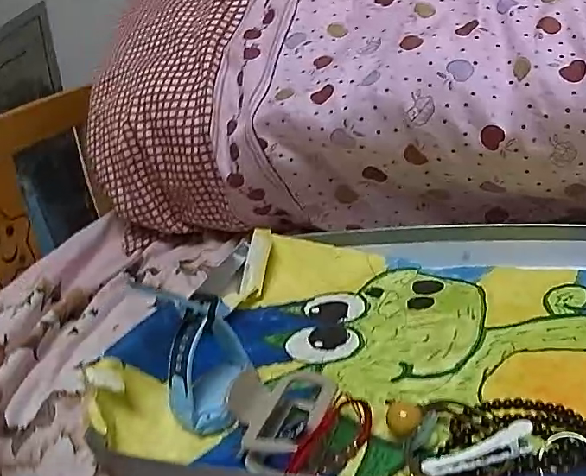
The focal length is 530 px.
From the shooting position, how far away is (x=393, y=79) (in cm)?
38.6

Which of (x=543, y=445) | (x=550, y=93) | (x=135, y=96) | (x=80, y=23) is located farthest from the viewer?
(x=80, y=23)

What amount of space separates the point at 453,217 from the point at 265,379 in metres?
0.219

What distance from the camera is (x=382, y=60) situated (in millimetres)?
405

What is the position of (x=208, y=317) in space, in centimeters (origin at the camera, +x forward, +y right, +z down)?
(30.3, -4.9, 4.4)

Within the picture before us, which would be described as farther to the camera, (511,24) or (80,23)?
(80,23)

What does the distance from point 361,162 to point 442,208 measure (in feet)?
0.262

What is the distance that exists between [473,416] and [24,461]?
0.975 feet

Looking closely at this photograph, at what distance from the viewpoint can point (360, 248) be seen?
442 mm

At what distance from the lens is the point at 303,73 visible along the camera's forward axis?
45.7 centimetres

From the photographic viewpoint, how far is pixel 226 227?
0.570 meters

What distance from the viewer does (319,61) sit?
0.456 meters

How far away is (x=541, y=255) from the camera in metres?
0.378

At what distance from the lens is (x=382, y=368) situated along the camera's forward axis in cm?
31.9

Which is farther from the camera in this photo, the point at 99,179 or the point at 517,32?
the point at 99,179

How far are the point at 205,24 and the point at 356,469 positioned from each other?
18.05 inches

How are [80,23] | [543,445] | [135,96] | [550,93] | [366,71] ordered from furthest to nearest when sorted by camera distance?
1. [80,23]
2. [135,96]
3. [366,71]
4. [550,93]
5. [543,445]

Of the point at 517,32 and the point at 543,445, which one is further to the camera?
the point at 517,32

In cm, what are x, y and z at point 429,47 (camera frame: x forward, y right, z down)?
(38.2, 9.5, -15.0)

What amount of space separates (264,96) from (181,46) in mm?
155

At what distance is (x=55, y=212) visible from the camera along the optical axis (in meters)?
1.736

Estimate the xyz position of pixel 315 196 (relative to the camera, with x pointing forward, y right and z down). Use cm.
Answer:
(48.1, 2.0, -3.7)

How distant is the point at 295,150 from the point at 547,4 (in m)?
0.238
